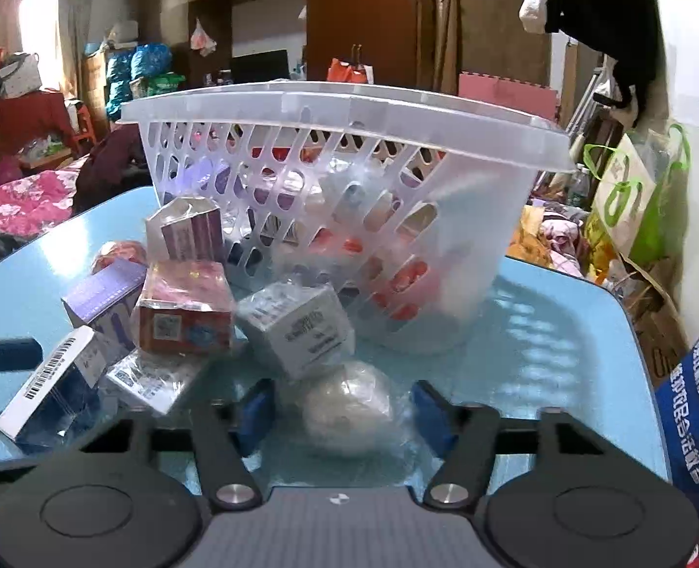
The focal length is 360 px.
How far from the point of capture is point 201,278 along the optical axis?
164mm

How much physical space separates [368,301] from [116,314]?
0.134 m

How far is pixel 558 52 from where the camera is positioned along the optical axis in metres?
1.975

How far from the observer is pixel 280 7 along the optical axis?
2.461 metres

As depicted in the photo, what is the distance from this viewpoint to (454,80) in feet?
7.446

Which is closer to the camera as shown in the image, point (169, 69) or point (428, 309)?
point (428, 309)

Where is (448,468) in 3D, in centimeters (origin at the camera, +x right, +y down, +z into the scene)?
(1.9, 3.5, 6.2)

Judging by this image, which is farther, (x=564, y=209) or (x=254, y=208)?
(x=564, y=209)

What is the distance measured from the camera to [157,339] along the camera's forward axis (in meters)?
0.136

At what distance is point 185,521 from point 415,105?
0.131m

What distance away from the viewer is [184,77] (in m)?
2.661

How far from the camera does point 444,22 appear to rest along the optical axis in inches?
80.35

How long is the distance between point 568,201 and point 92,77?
157.40 inches

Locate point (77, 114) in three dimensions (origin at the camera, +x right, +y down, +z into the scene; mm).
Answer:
(-2582, -1672, 2480)

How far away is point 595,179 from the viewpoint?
1.131 metres

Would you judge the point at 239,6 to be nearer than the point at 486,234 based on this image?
No

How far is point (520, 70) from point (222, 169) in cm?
283.4

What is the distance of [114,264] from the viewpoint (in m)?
0.187

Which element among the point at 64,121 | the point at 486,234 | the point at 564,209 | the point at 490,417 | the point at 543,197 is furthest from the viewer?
the point at 64,121

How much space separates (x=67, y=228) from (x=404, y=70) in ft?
7.415

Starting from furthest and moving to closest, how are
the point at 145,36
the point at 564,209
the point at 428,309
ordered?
the point at 145,36, the point at 564,209, the point at 428,309

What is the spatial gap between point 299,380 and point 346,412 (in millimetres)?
22

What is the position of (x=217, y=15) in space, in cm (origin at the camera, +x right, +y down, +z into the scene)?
(-120.6, -251.1, 253.1)
